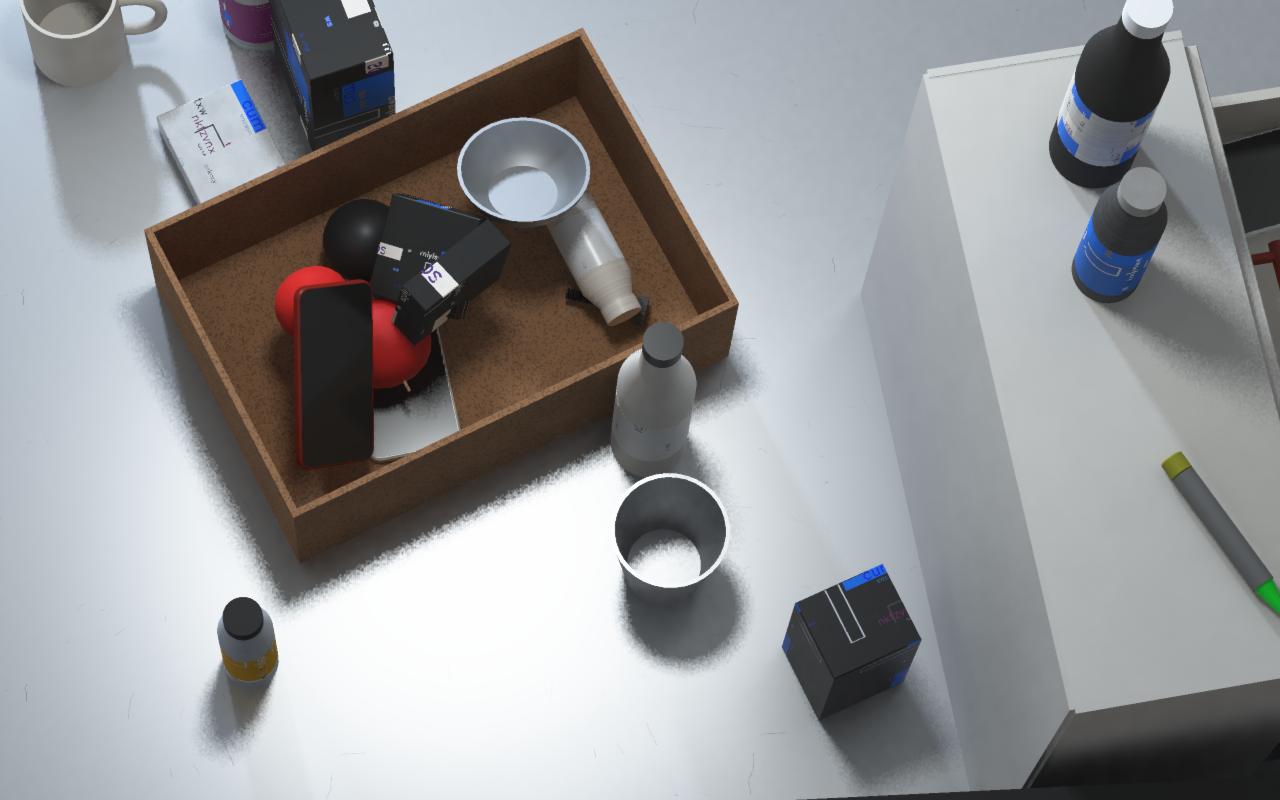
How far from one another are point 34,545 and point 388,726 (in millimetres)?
312

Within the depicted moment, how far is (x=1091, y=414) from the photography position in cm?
254.1

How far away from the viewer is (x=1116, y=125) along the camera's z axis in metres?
2.492

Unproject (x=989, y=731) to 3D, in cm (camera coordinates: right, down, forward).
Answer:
(25.8, 24.4, 277.1)

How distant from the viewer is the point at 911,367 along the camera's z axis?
9.346ft

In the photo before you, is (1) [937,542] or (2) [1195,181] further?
(1) [937,542]

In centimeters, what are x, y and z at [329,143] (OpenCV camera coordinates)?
(-24.8, -20.5, 300.7)

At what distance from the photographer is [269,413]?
116.69 inches

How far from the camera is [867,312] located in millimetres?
3005

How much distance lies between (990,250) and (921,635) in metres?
0.456

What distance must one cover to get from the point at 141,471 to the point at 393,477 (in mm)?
227

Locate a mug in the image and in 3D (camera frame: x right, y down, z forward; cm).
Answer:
[83,36], at (-43.9, -28.7, 296.5)

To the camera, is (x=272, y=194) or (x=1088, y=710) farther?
(x=272, y=194)

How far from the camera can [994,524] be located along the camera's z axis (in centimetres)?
262.5

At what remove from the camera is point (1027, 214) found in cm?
258.7

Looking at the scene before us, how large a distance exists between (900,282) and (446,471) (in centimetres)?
38.0

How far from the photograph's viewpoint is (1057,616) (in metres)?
2.493

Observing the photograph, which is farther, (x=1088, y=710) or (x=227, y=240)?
(x=227, y=240)
